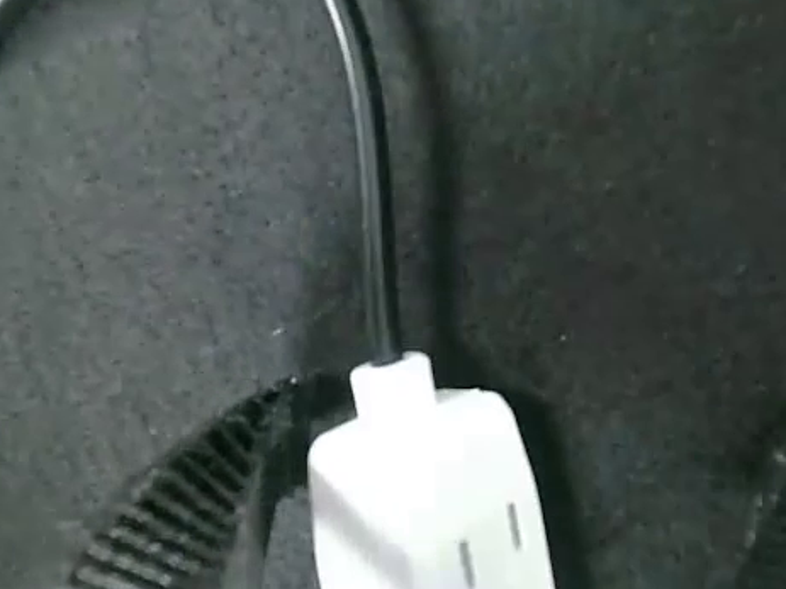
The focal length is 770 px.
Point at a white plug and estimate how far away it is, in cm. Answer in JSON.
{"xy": [433, 560], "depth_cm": 9.8}
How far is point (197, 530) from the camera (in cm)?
9.4
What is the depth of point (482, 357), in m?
0.11
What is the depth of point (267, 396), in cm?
11.8
